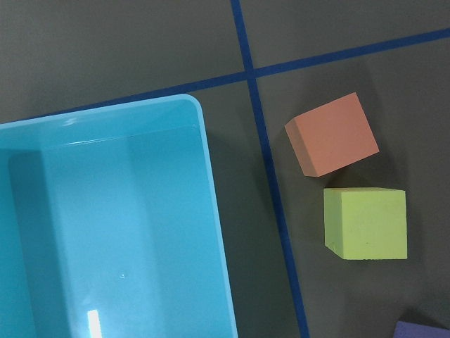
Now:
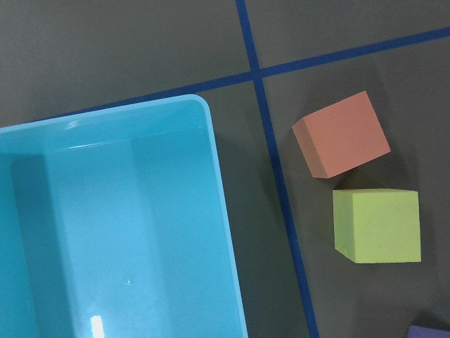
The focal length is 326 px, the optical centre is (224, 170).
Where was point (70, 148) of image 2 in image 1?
[67, 144]
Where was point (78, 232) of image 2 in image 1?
[74, 227]
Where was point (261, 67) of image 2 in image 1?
[255, 67]
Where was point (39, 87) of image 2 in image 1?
[36, 84]
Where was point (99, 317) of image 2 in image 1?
[96, 311]
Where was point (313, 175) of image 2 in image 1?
[304, 174]
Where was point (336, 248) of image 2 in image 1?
[326, 244]
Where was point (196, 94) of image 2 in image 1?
[189, 93]
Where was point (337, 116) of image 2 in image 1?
[328, 116]
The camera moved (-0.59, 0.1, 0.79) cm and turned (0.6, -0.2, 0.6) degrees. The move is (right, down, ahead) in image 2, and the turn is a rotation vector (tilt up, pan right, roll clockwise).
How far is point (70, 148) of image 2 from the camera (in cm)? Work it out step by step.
Match in image 1: (67, 144)
Lens distortion: small
With the camera's turn undone = (67, 144) rotated by (-0.6, 0.2, -0.6) degrees = (68, 149)
Shift in x = 68 - 70 = -2 px, too small to triangulate
Depth by eye ~ 35.3 cm
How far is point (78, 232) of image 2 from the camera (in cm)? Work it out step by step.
Match in image 1: (74, 227)
Lens distortion: small
With the camera's turn undone = (74, 227) rotated by (-0.6, 0.2, -0.6) degrees = (76, 232)
Shift in x = 76 - 78 = -2 px, too small to triangulate
Depth by eye ~ 35.5 cm
